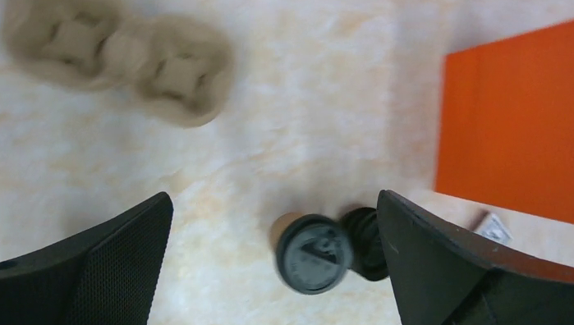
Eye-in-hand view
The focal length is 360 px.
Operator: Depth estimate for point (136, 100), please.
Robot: 34.5 cm.
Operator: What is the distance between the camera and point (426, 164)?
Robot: 54.7 cm.
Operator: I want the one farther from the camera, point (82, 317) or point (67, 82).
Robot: Point (67, 82).
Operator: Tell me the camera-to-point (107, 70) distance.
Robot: 33.6 cm.
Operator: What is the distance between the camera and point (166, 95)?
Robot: 38.1 cm.
